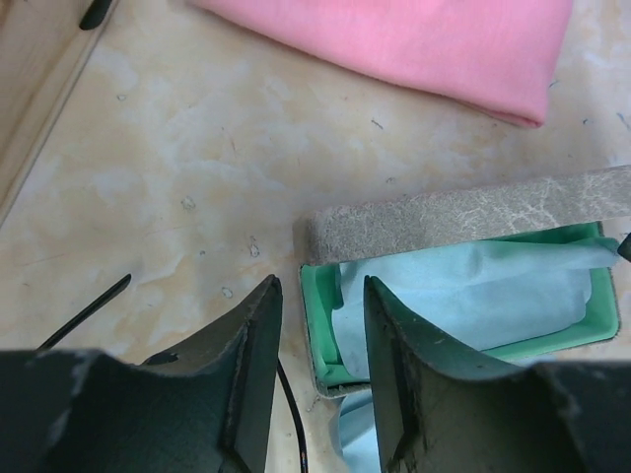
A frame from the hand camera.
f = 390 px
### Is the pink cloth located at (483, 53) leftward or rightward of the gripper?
Looks like right.

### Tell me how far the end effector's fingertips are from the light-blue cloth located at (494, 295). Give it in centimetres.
About 10.3 centimetres straight-line.

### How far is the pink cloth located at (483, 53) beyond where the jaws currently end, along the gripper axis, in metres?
That'd be 0.113 metres.

